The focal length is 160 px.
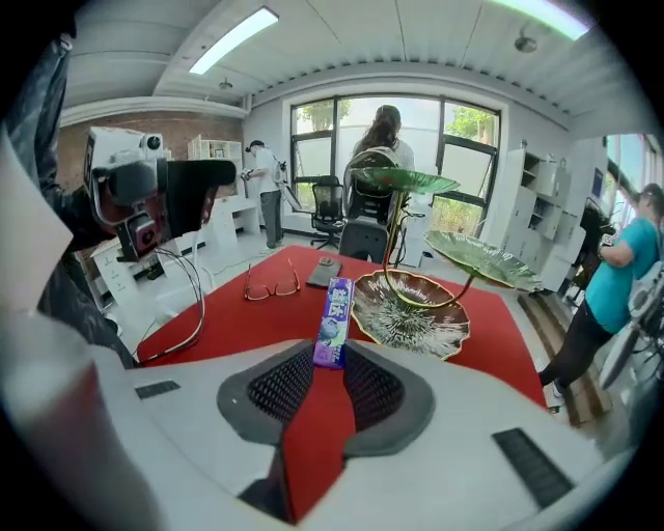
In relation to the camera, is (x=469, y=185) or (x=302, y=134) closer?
(x=469, y=185)

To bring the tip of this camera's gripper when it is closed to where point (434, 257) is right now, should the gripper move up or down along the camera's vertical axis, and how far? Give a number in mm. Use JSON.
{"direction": "up", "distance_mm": 146}

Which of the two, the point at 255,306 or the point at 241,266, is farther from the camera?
the point at 241,266

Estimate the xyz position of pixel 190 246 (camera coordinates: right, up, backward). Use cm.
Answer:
(-265.0, 33.4, -236.5)

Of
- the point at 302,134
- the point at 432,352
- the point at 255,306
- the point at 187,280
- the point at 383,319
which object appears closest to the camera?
the point at 432,352

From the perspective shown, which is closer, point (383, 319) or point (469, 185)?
point (383, 319)

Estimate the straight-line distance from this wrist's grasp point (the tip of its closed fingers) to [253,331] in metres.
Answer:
0.242

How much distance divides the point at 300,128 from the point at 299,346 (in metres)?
3.656

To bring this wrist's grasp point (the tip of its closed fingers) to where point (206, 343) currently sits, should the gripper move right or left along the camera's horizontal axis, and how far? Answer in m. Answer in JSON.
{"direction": "left", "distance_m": 0.234}

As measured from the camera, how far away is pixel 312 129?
240.2 cm

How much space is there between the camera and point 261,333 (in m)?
0.279

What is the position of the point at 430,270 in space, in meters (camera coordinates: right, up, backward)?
(1.398, -0.087, -2.010)

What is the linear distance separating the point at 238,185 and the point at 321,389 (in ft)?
12.661

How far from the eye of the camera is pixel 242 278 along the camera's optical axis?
431 mm

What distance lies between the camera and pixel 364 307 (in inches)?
12.17

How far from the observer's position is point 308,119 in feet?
7.656

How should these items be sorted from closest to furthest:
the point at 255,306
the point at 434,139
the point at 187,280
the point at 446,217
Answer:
the point at 255,306 → the point at 187,280 → the point at 434,139 → the point at 446,217

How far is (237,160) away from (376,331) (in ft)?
12.513

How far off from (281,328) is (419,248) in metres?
2.153

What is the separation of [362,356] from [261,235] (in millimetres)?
3448

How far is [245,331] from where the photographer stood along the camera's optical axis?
0.277 m

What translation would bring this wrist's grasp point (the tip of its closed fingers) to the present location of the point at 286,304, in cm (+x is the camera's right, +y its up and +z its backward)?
(-9.7, -4.1, -24.7)

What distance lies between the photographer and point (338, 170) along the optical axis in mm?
2598

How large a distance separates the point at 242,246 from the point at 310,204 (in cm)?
160.1

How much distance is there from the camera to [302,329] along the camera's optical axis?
295mm

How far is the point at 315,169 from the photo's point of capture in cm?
278.3

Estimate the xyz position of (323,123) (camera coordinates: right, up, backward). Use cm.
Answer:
(-14.5, 253.7, -228.2)
